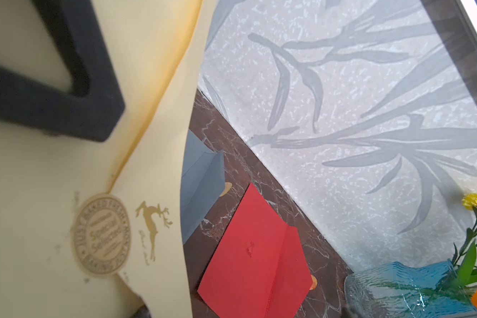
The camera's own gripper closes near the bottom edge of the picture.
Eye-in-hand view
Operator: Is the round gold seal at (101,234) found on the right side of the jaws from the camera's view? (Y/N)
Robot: N.
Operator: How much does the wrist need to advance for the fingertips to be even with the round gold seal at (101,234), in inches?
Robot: About 0.2 inches.
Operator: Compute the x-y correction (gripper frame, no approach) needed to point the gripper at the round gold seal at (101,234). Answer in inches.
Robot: 2.0 inches to the left, 1.3 inches up.
